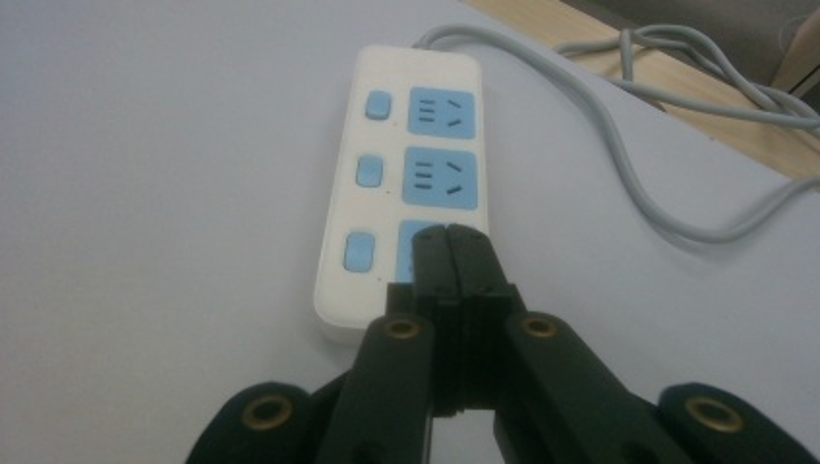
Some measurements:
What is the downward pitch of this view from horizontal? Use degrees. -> about 60°
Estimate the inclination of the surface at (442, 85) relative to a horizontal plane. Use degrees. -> about 2°
